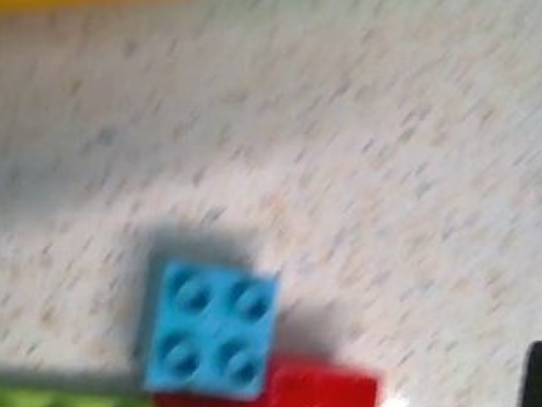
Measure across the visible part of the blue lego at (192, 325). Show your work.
Physical size ≈ 3.7 cm
Endpoints: (138, 318), (273, 337)
Size in the image = √((273 - 138)² + (337 - 318)²) = 136 px
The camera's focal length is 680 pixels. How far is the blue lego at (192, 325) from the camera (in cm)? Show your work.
Distance from the camera = focal length · physical size / size in the image = 680 · 3.7 / 136 = 18.5 cm
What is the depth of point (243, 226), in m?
0.203
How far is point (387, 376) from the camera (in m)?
0.210
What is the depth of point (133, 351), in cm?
18.9
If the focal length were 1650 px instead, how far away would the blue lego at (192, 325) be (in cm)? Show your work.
Distance from the camera = focal length · physical size / size in the image = 1650 · 3.7 / 136 = 44.9 cm
